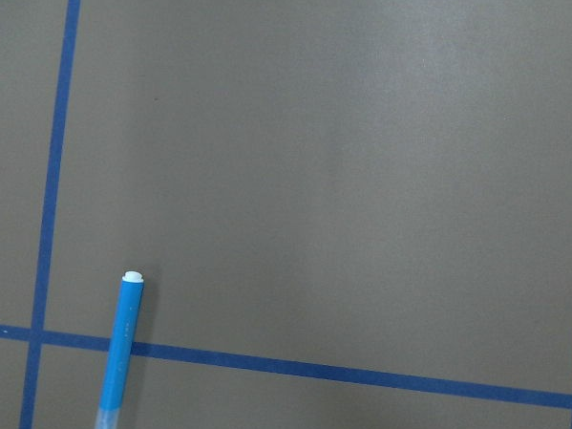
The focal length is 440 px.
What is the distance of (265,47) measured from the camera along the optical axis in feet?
1.086

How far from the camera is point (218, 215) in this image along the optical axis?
0.327m

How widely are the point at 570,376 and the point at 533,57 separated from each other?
0.225 metres

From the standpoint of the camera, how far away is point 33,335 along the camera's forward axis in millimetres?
333

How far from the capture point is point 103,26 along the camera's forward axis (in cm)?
34.3

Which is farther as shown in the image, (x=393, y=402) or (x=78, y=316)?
(x=78, y=316)

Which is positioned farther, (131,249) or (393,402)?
(131,249)

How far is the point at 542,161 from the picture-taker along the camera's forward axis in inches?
12.17

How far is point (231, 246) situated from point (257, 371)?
9.2 cm

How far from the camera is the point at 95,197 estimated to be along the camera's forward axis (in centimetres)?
33.6

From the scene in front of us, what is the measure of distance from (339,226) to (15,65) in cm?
28.2

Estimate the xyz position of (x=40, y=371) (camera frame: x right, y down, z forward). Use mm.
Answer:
(-185, 118, 331)

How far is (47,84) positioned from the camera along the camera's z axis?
34.4 centimetres

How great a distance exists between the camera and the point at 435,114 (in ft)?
1.041

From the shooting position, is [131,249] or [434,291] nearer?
[434,291]

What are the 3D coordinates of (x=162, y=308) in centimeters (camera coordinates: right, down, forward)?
(-9.1, 6.9, 32.7)

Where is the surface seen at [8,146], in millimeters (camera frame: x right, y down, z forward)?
(-216, -53, 344)

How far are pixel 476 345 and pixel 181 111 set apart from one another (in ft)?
0.894

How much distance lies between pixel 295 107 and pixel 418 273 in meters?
0.150

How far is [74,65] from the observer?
343 mm

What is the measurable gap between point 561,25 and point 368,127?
6.12 inches
